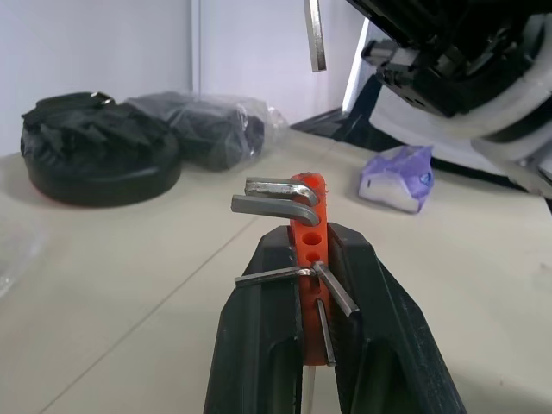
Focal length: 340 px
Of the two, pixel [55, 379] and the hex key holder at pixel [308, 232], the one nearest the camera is the hex key holder at pixel [308, 232].
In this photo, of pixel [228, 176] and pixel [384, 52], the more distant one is pixel [228, 176].
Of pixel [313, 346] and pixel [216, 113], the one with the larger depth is pixel [216, 113].
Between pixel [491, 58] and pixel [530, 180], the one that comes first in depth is pixel [491, 58].
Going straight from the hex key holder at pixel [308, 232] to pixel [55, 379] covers 9.5 in.
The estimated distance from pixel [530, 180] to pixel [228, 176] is 15.9 in.
